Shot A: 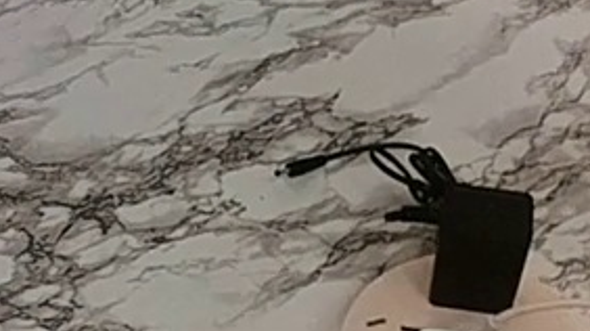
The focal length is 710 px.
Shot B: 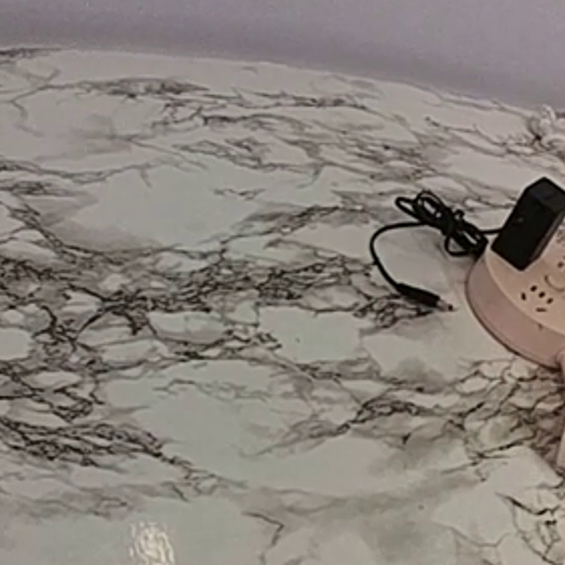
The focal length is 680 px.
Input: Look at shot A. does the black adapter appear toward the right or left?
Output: Right
